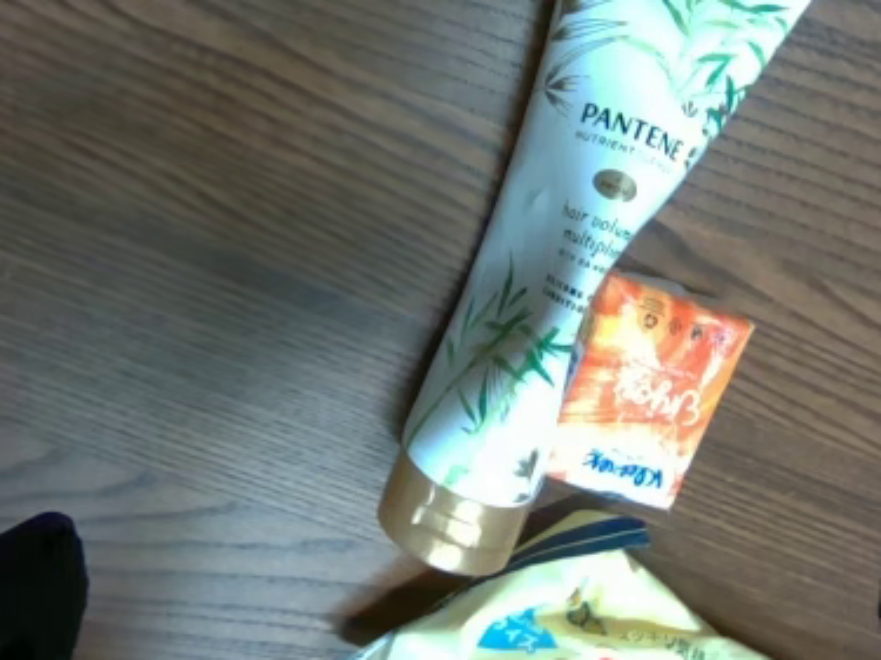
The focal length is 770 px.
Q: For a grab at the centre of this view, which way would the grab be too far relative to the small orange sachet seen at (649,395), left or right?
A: left
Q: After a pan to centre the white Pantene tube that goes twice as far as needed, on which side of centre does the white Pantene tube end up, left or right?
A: left
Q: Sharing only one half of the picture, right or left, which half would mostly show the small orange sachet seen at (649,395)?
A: right
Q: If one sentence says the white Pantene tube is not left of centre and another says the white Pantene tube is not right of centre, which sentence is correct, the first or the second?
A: the first
